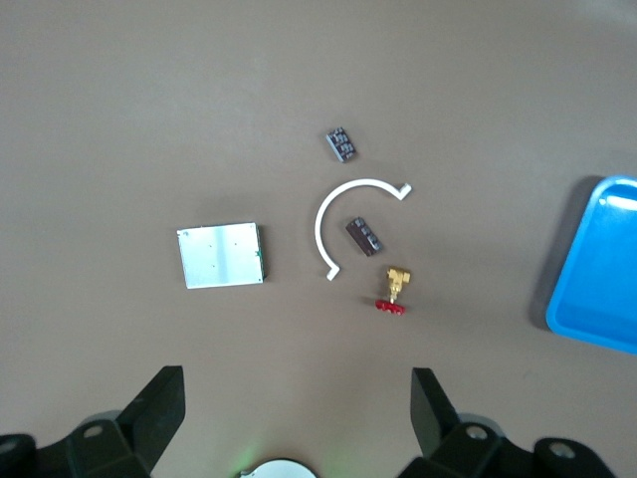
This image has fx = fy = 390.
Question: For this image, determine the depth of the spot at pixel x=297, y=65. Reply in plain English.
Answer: The spot at pixel x=297, y=65 is at a depth of 0.599 metres.

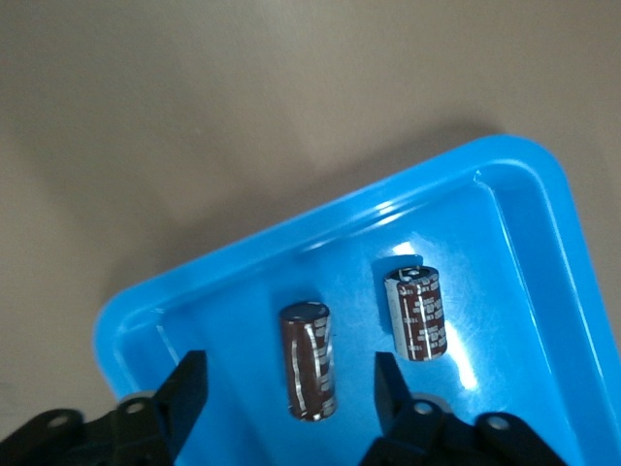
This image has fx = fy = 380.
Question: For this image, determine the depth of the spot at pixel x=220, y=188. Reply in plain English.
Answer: The spot at pixel x=220, y=188 is at a depth of 0.213 metres.

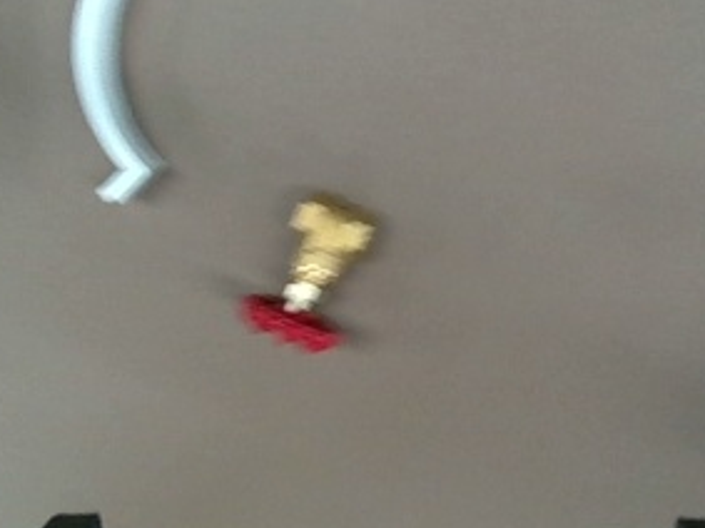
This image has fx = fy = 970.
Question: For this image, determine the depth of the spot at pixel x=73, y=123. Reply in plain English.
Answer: The spot at pixel x=73, y=123 is at a depth of 0.513 metres.

